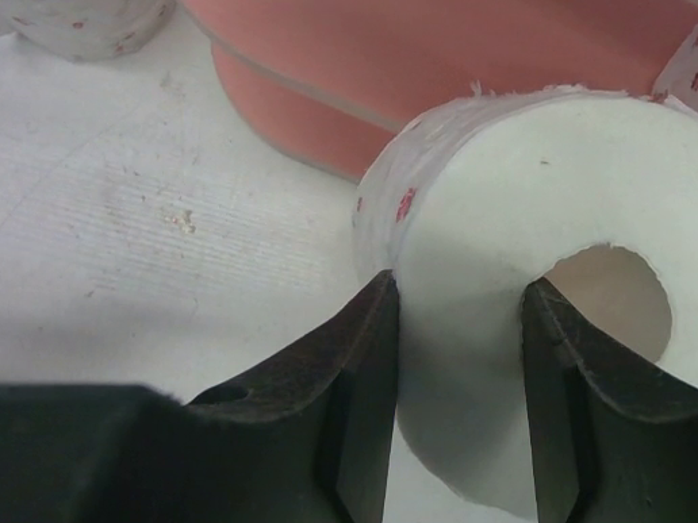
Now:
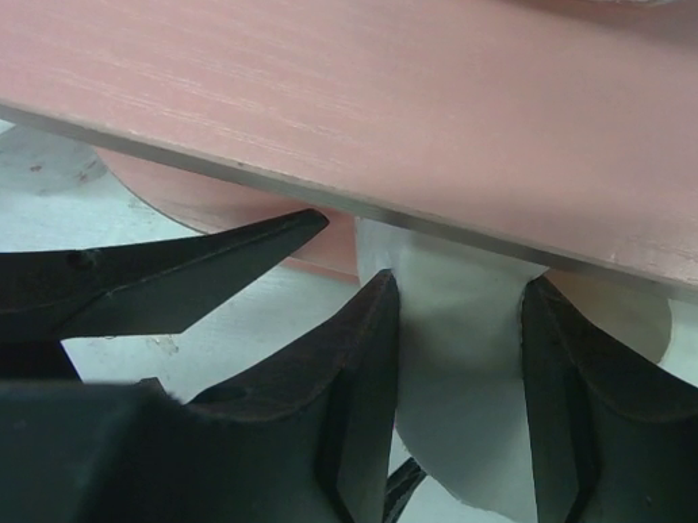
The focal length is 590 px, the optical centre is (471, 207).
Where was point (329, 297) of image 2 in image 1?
[347, 200]
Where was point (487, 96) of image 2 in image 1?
out of view
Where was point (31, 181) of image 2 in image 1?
[70, 41]
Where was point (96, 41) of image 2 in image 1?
out of view
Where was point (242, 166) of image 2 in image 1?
moved
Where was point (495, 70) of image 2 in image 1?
out of view
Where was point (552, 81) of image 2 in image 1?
out of view
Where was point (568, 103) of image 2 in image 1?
out of view
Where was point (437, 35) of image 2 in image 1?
out of view
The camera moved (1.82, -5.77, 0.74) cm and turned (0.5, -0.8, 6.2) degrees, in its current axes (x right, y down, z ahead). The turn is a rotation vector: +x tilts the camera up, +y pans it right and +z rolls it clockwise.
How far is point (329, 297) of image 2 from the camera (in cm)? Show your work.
Same point in image 1: (347, 200)
Lens distortion: small
Without the rotation = (347, 200) rotated by (-0.5, 0.8, -6.2) degrees = (356, 218)
Shift in y = 218 - 297 = -79 px
Pixels from centre = 218 - 207 = 11 px
Depth = (focal length * move down - pixels from centre * move ahead) / shift = (590 * (-5.77) - 11 * 0.74) / (-79) = (-3404.3 - 8.14) / (-79) = -3412.44 / (-79) = 43.2 cm
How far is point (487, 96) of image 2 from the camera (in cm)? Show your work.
Same point in image 1: out of view, so can't triangulate
Depth: about 9.2 cm
